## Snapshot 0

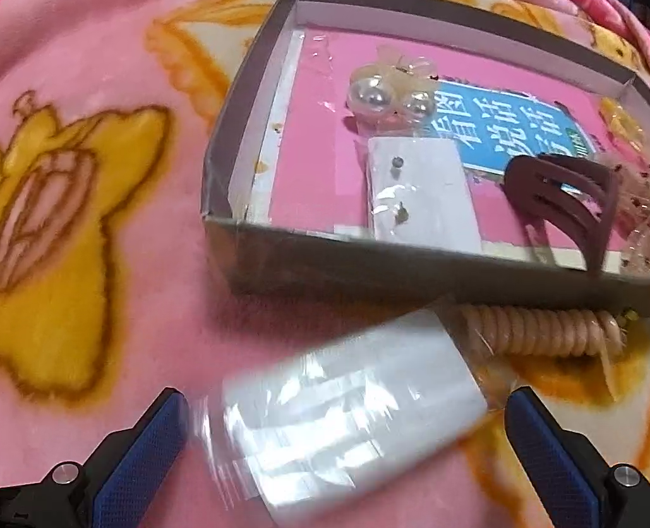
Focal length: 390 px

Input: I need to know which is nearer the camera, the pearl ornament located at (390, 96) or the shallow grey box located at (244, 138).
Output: The shallow grey box.
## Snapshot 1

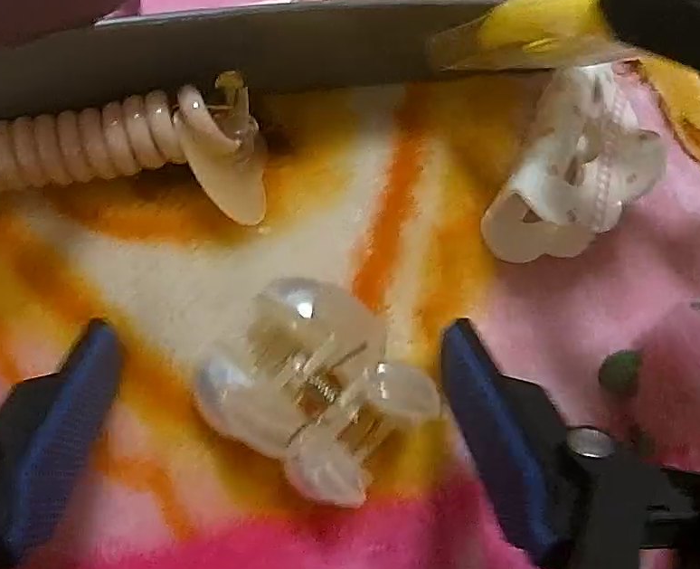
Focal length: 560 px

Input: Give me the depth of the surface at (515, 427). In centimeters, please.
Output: Approximately 8.7 cm.
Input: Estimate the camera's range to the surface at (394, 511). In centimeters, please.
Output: Approximately 12.2 cm.
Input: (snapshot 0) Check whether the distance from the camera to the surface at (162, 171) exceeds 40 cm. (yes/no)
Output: no
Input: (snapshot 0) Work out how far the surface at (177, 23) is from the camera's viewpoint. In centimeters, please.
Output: The camera is 24.2 cm from the surface at (177, 23).
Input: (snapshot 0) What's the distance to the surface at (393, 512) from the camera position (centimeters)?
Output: About 9.8 cm from the camera.
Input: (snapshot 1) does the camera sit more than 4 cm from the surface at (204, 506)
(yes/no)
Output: yes
